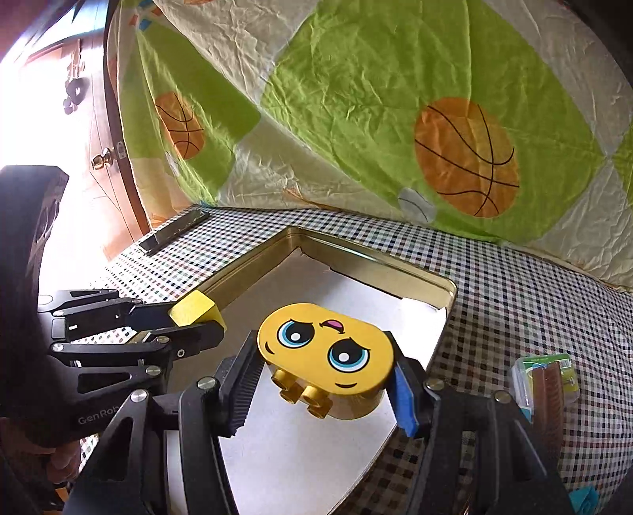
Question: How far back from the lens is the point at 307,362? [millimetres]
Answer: 92 mm

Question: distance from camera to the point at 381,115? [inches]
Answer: 9.9 in

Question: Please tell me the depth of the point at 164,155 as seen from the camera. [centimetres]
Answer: 43.8 cm

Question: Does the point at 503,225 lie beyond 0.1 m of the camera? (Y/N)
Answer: Y

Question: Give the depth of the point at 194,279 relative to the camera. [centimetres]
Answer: 29.9 cm

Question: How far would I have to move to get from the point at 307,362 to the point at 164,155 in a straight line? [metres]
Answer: 0.587 m

